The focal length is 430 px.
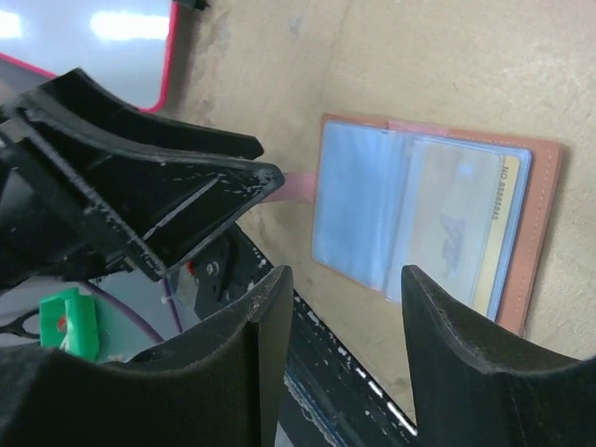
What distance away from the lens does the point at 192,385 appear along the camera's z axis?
5.7 centimetres

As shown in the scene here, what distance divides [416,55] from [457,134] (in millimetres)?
53

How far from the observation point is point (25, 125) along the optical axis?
7.49 inches

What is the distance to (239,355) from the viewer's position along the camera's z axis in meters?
0.080

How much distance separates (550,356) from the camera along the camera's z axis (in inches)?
2.62

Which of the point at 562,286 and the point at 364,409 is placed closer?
the point at 562,286

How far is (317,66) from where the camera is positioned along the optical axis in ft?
0.970

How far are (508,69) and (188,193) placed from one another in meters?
0.166

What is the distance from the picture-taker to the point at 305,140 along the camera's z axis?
0.312 m

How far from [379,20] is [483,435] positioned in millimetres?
243

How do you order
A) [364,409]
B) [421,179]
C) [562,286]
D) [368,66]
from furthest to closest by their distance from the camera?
[364,409], [368,66], [421,179], [562,286]

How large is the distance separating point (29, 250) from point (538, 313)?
0.825 feet

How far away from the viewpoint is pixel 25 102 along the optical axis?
0.618 feet

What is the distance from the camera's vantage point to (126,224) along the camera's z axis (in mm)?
215

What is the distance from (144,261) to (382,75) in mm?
165

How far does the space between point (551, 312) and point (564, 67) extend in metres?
0.106

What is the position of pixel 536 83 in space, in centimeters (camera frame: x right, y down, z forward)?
(10.4, -6.2, 17.7)

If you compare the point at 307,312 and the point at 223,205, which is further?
the point at 307,312

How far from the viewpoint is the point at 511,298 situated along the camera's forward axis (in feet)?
0.621

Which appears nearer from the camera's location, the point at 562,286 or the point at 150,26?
the point at 562,286

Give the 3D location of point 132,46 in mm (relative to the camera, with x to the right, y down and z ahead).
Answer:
(-162, -175, 448)

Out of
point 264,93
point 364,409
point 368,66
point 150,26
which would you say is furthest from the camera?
point 150,26

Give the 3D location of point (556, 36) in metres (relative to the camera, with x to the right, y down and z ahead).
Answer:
(0.109, -0.079, 0.169)
